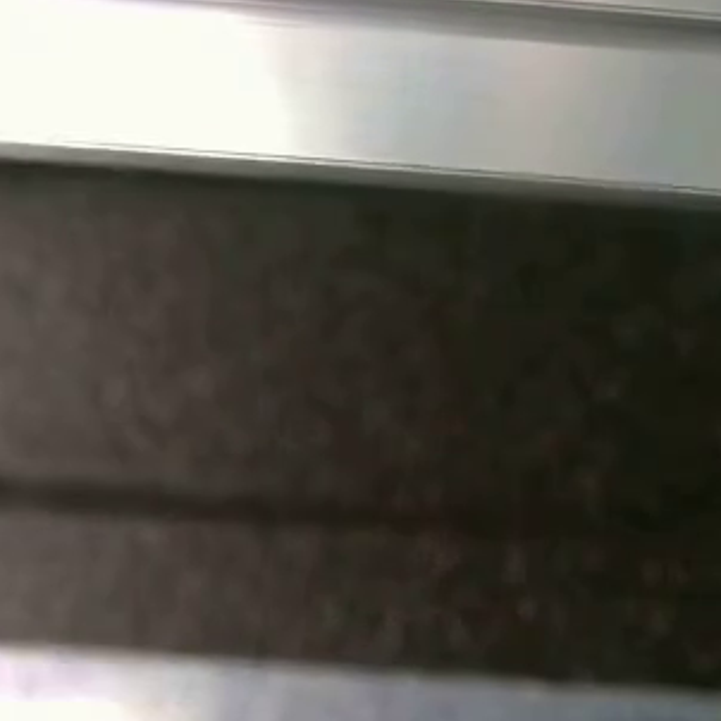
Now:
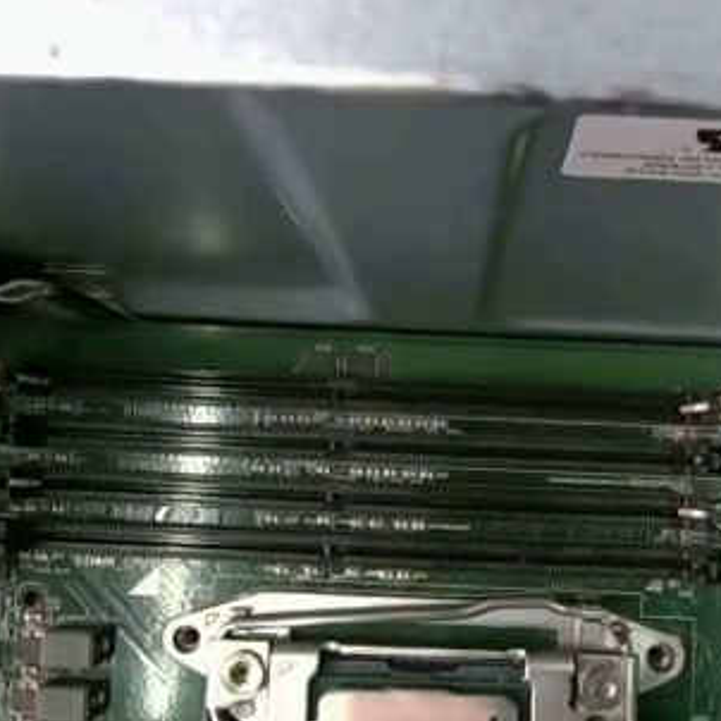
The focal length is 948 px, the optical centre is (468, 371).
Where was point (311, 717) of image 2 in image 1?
out of view
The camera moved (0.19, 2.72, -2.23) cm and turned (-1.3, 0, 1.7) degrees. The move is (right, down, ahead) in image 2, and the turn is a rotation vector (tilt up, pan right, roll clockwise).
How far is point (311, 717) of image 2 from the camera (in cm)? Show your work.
Match in image 1: out of view, so can't triangulate
Depth by eye ≈ 18.1 cm
